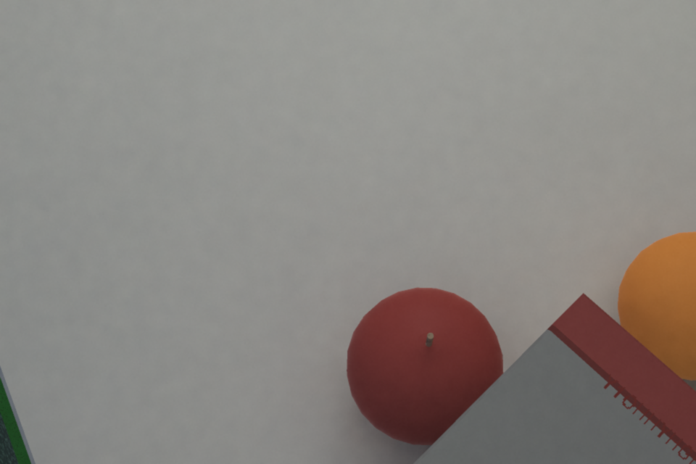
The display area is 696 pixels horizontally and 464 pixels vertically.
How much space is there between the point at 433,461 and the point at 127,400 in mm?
257

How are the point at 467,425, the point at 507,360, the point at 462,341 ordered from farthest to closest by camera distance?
the point at 507,360 → the point at 462,341 → the point at 467,425

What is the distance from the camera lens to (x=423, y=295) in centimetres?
41.2

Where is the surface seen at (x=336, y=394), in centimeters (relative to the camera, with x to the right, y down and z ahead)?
(-0.5, 7.2, 44.9)

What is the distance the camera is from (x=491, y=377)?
40.3 centimetres

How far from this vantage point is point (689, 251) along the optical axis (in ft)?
1.362

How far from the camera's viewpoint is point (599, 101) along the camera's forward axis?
50.9cm

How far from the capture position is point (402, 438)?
1.341ft

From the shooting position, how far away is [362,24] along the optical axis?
20.85 inches

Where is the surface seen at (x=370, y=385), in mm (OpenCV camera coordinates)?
(9, 61, 400)

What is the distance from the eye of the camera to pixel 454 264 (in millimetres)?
474

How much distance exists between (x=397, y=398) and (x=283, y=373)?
0.250ft

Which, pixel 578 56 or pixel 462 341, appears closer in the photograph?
pixel 462 341

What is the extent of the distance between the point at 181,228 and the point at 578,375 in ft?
0.946

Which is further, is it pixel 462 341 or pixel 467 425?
pixel 462 341

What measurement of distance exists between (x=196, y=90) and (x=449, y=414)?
0.724 ft

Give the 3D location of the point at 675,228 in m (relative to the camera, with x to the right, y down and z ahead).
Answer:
(0.156, -0.002, 0.480)

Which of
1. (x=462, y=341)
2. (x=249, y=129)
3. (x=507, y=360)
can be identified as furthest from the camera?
(x=249, y=129)

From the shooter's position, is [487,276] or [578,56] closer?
[487,276]

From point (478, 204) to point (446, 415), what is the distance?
12.7 cm

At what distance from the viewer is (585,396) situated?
227 mm

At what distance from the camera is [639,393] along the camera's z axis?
227 millimetres

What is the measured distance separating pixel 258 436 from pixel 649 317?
17.5cm
